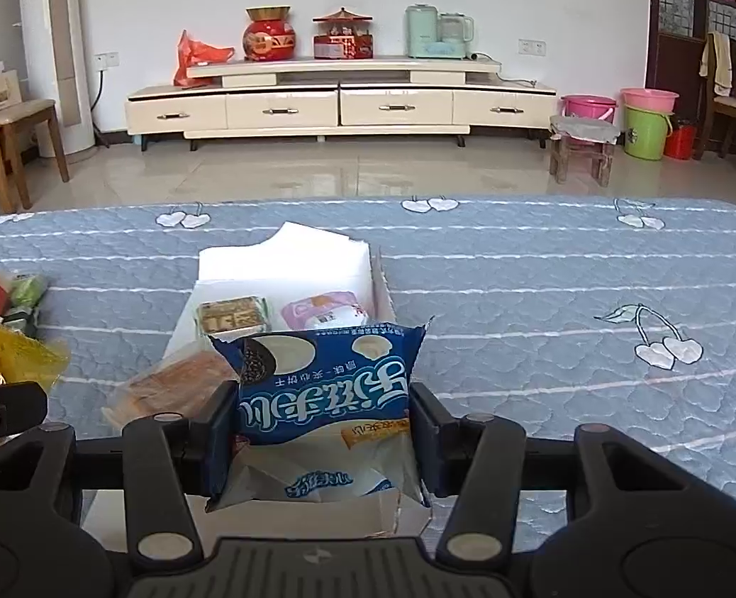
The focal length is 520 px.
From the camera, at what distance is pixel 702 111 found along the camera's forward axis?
8.620ft

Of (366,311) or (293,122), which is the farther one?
(293,122)

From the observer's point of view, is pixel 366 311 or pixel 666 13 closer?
pixel 366 311

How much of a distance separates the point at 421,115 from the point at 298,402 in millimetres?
2667

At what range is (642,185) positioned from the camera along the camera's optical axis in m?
2.25

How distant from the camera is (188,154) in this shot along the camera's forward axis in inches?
104.29

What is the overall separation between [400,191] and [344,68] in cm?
80.7

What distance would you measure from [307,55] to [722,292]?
260.8cm

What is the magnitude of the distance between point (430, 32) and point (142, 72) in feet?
5.43

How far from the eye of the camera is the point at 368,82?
8.401ft

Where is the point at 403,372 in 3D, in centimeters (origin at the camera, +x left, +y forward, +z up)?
(-0.9, 13.1, -1.8)

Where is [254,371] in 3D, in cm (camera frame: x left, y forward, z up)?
(2.8, 12.9, -1.8)

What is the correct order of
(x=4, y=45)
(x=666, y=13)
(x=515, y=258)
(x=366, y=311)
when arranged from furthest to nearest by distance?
(x=666, y=13)
(x=4, y=45)
(x=515, y=258)
(x=366, y=311)

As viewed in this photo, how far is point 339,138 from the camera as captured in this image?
9.070ft

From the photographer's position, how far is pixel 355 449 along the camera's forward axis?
0.389 feet

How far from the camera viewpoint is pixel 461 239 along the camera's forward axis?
56.5cm

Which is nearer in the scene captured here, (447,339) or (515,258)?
(447,339)

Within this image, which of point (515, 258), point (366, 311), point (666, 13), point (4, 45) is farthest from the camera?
point (666, 13)

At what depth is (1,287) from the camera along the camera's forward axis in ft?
1.31

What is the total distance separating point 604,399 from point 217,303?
0.31 meters

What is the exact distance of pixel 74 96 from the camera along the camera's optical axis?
251.3cm

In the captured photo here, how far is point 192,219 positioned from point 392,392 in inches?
21.46

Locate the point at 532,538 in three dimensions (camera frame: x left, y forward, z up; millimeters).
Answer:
(-89, 250, -127)
